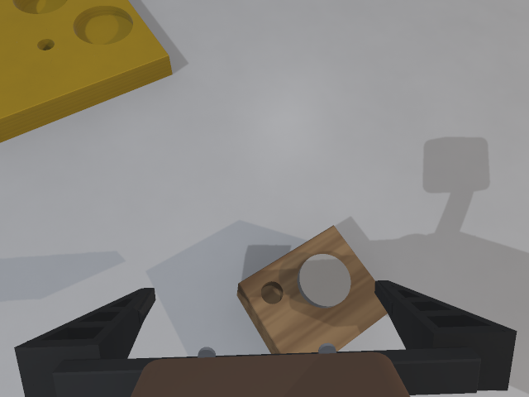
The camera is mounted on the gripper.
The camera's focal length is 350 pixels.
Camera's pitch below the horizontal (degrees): 64
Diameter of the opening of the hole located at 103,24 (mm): 48
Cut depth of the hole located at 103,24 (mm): 9
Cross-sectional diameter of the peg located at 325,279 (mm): 29
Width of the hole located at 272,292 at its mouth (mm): 13
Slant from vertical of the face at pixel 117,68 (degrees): 89
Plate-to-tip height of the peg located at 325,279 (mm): 7
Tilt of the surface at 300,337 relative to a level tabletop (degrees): 0
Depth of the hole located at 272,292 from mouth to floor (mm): 12
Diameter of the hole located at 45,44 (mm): 13
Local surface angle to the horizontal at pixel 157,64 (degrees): 89
